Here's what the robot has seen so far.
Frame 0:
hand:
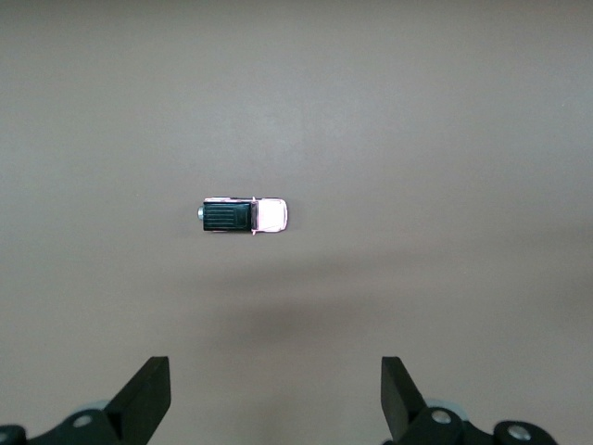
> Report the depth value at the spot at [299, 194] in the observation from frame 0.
56.8 centimeters
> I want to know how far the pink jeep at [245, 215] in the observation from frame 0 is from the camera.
53.0 centimeters
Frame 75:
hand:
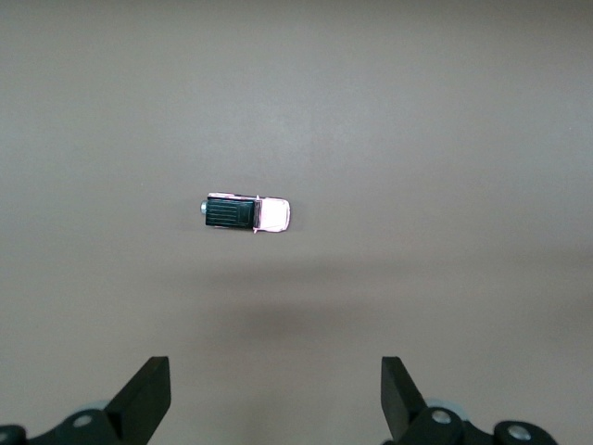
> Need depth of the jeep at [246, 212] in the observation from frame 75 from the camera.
53.2 centimeters
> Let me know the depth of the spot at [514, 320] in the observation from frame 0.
59.9 centimeters
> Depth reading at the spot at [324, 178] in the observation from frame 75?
56.8 centimeters
